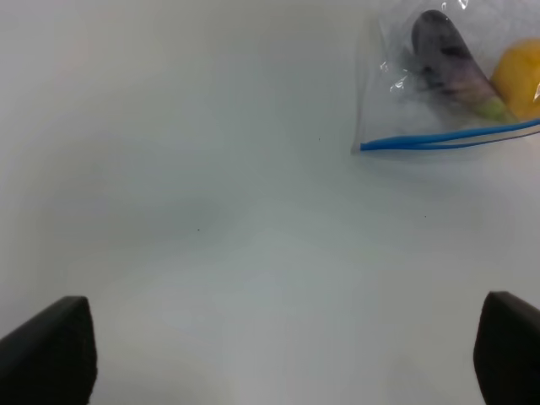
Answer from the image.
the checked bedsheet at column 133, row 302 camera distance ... no checked bedsheet visible
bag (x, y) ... column 439, row 94
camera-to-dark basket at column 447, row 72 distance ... not visible
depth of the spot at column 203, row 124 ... 0.502m
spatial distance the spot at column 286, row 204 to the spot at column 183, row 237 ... 0.095m
